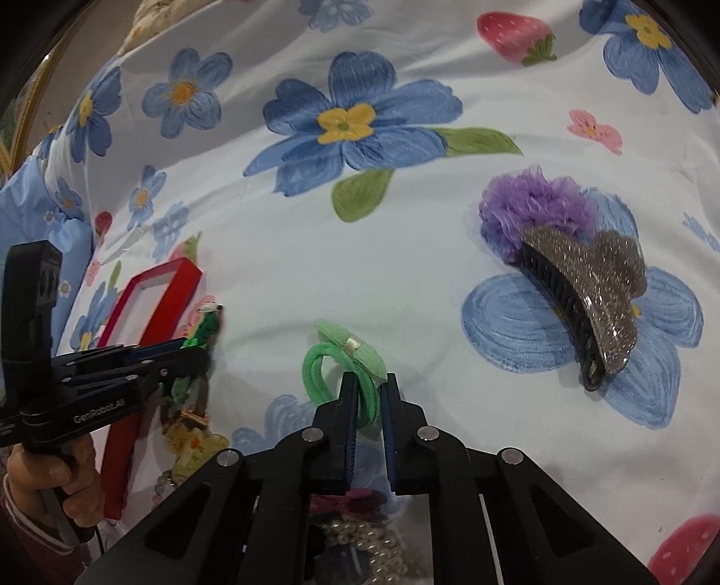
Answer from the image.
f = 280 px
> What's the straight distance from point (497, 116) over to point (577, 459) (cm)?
32.2 centimetres
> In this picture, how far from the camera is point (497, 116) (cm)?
22.9 centimetres
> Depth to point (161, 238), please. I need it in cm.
35.8 centimetres
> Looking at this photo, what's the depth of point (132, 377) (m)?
0.108 metres
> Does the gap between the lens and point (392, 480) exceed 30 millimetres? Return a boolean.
True
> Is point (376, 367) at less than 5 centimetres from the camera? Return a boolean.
False
